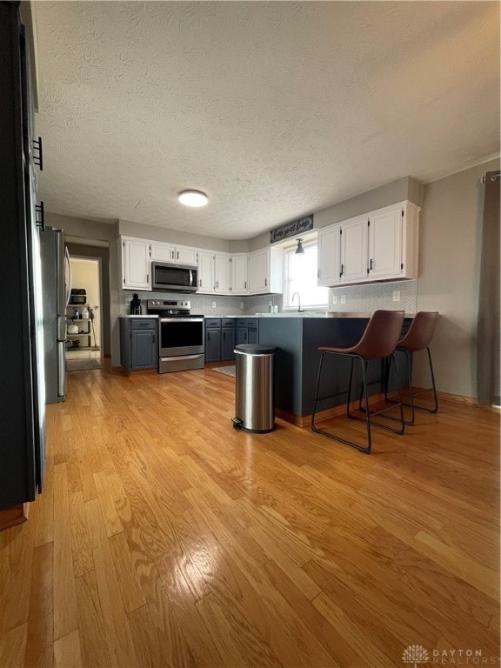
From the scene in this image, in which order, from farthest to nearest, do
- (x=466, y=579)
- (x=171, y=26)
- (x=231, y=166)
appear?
(x=231, y=166), (x=171, y=26), (x=466, y=579)

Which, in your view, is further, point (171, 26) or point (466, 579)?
point (171, 26)

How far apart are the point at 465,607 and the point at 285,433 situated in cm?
131

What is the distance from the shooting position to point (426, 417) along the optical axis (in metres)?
2.44

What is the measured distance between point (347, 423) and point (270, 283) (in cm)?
335

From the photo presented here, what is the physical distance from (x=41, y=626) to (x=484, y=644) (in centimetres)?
125

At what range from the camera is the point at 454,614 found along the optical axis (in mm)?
804

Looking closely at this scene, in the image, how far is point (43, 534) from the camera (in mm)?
1096

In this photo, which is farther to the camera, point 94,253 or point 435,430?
point 94,253

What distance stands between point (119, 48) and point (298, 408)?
2671mm

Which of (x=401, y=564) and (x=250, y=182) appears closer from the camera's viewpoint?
(x=401, y=564)

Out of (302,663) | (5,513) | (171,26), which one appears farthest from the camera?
(171,26)

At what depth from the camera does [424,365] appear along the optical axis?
320 cm

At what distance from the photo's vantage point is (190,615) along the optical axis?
0.80 metres

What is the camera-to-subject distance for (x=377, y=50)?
5.16 feet

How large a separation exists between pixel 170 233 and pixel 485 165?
4.42 meters

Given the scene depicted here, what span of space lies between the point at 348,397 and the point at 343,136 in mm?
2326

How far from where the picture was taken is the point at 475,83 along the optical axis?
1803mm

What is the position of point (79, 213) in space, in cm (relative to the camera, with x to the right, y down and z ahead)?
(-269, -190, 416)

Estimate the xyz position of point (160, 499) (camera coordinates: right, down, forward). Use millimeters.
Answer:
(-449, 826, 1319)

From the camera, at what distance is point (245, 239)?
18.5ft

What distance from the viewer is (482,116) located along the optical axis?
6.94 feet

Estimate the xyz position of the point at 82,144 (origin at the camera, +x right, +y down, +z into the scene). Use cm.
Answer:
(-158, -177, 248)
